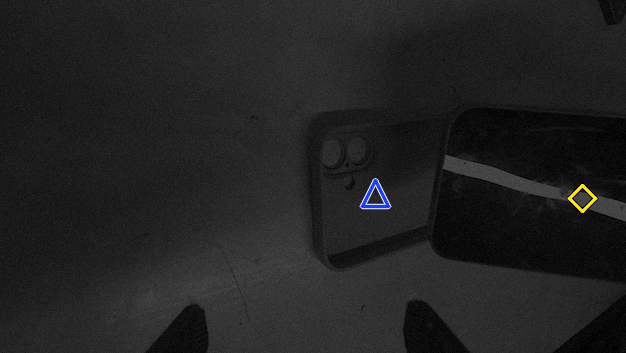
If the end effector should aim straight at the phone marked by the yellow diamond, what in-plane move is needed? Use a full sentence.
To line the gripper up with the phone marked by the yellow diamond, it should move 118 millimetres right and 9 millimetres up.
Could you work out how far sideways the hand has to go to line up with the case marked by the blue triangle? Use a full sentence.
The sideways correction needed to align the end effector with the case marked by the blue triangle is 45 millimetres right.
